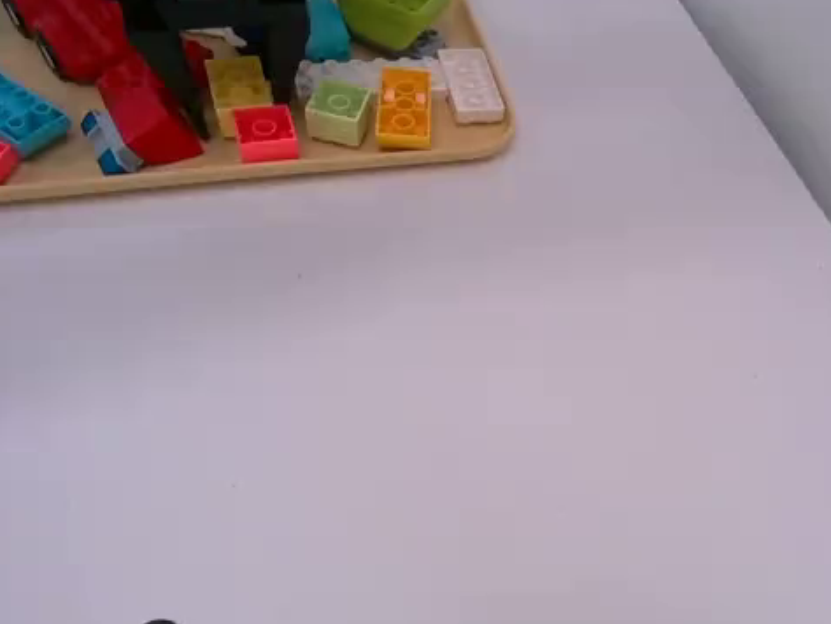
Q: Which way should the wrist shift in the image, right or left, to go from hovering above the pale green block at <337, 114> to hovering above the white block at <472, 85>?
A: right
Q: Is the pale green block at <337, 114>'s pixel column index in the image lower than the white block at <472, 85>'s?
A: yes
